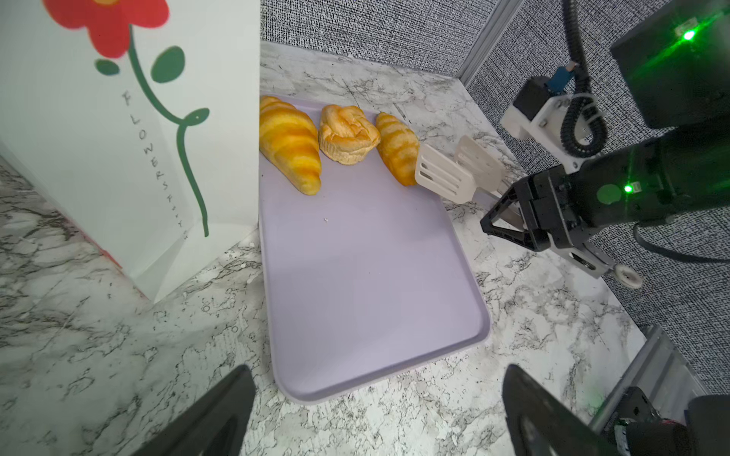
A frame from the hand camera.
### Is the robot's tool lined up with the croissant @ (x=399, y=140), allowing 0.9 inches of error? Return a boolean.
False

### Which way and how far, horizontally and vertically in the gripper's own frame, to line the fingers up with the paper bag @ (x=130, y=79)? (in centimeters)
Left by 10.4 centimeters and up by 9.4 centimeters

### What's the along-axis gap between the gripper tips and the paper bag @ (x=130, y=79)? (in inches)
Approximately 2.6 inches

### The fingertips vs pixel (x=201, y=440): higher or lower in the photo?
Higher

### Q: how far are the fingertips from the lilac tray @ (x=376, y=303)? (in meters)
Approximately 0.201 meters

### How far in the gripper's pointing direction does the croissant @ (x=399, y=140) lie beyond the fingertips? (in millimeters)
Approximately 347 millimeters

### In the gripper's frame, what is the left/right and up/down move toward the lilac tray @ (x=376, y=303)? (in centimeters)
Right by 0.4 centimeters and down by 11.0 centimeters

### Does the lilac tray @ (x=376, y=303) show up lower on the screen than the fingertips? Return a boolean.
False

